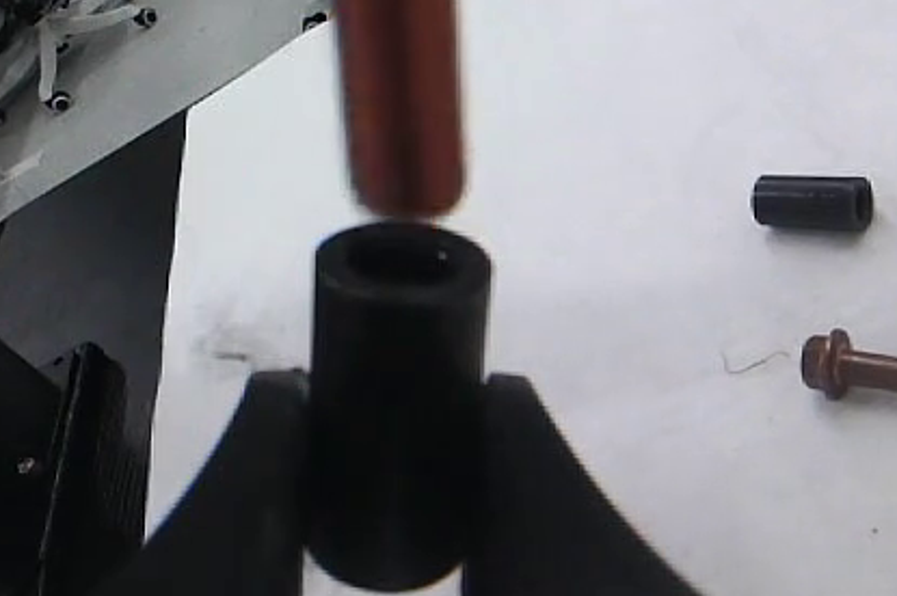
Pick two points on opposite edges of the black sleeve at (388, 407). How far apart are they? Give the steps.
True size: about 1.8 cm
Opposite edges: (307, 403), (481, 412)
Size in the image = sqrt((481 - 307)^2 + (412 - 403)^2) = 174 px
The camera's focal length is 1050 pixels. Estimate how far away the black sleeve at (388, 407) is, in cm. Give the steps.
Depth = focal length * true size / size in the image = 1050 * 1.8 / 174 = 10.9 cm
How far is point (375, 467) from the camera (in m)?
0.104
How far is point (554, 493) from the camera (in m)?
0.087
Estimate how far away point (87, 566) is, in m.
0.417
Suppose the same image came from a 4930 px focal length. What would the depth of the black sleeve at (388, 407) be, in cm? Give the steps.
Depth = focal length * true size / size in the image = 4930 * 1.8 / 174 = 51.0 cm
